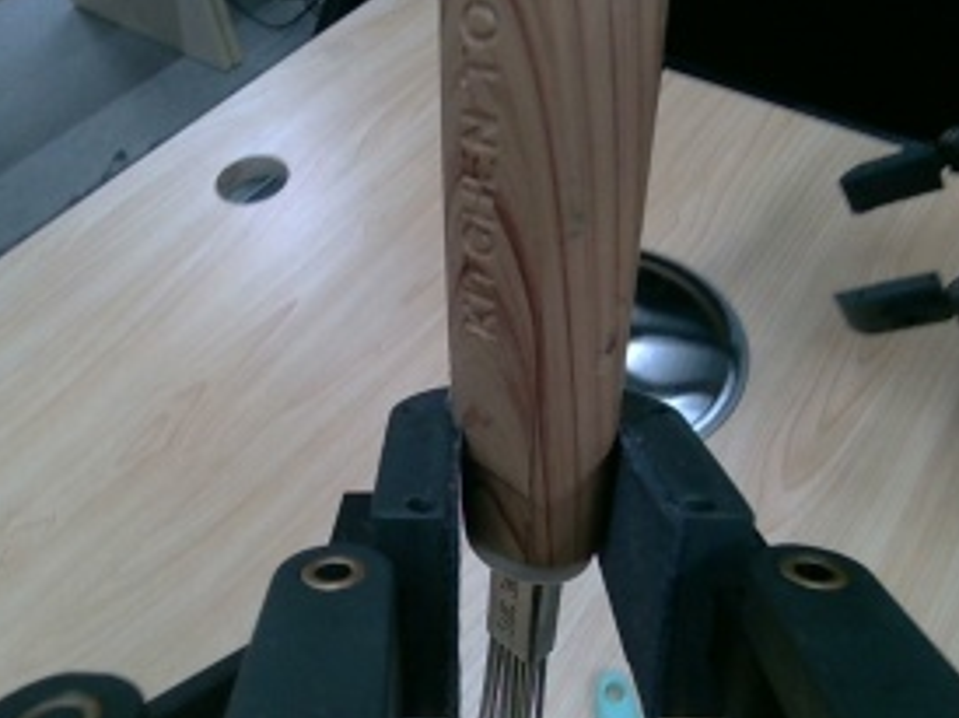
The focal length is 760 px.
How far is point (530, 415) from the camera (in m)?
0.087
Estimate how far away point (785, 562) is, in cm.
7.1
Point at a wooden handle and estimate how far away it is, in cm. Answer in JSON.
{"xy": [551, 50], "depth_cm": 6.9}
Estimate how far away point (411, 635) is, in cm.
7.8
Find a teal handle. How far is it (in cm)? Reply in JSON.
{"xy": [617, 712], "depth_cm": 29.3}
